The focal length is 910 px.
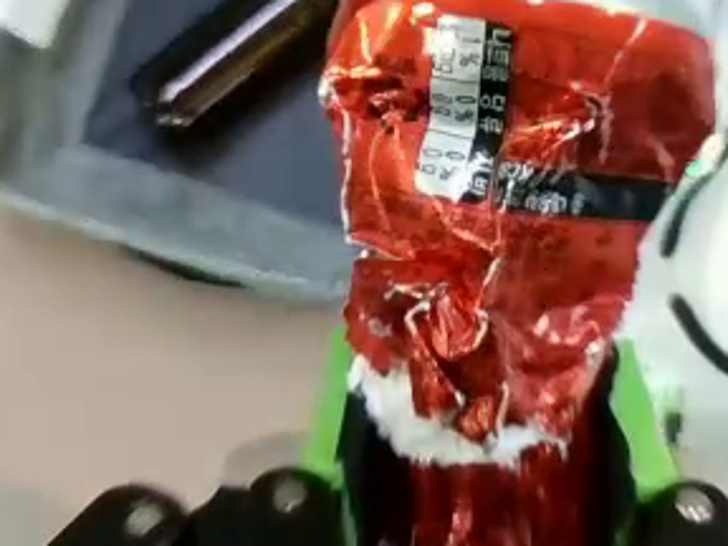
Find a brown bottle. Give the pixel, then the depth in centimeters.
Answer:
(274, 34), 47.9 centimeters

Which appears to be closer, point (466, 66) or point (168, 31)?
point (466, 66)

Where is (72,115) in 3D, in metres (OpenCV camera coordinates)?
(-0.171, -0.089, 0.507)

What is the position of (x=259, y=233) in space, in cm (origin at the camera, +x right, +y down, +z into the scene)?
(-5.9, -2.1, 50.6)

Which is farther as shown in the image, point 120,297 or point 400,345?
point 120,297

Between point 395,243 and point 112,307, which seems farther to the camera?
point 112,307

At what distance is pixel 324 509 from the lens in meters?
0.109

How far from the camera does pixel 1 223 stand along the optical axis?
495 mm

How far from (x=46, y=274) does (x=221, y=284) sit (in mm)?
100

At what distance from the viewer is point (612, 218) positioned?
114 millimetres

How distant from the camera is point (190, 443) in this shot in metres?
0.490

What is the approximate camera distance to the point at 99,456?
19.09 inches

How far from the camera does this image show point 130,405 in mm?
489

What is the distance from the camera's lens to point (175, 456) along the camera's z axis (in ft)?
1.601

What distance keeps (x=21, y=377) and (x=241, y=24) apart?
0.757 ft

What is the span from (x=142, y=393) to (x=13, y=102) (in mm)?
182

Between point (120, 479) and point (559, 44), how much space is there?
434 millimetres

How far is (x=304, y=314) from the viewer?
50.3cm
